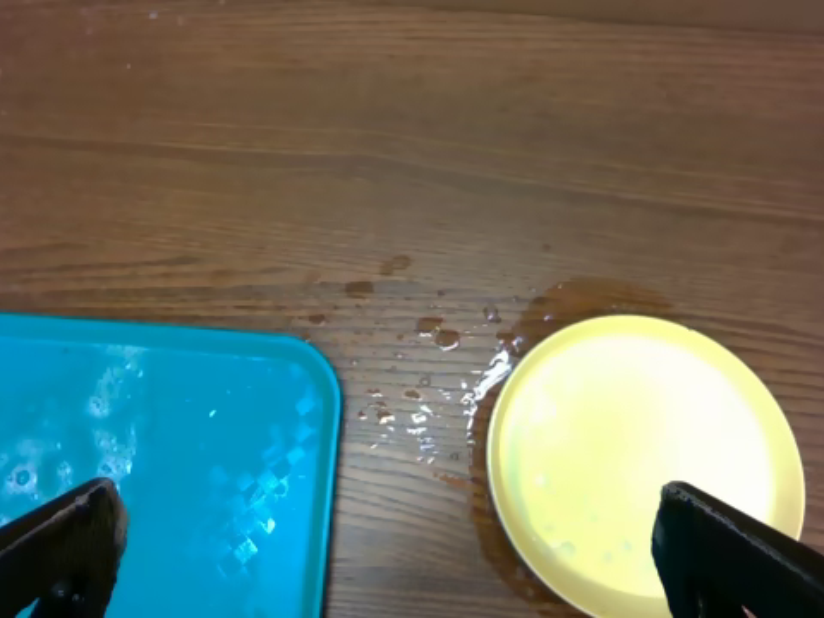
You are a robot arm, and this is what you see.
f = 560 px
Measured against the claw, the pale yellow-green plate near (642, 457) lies right.
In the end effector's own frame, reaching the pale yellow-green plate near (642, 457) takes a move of 16.4 cm to the right, 16.6 cm down and 21.5 cm forward.
